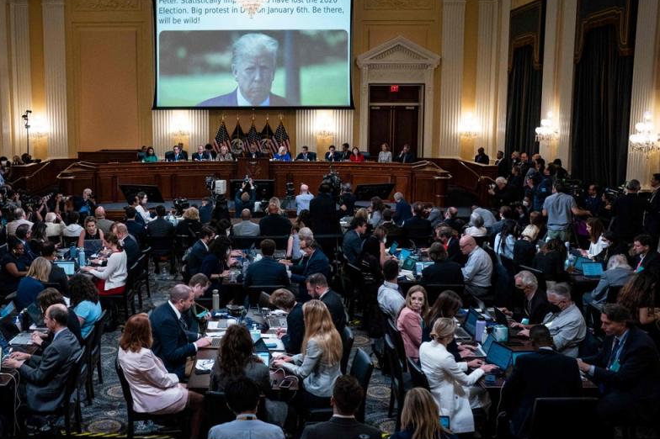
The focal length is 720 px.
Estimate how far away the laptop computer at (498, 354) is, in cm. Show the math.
Edges: (487, 349), (512, 365)
Real size ≈ 23.1 cm
Apparent size = sqrt((512 - 487)^2 + (365 - 349)^2) = 30 px
Depth = focal length * real size / apparent size = 720 * 23.1 / 30 = 554.4 cm
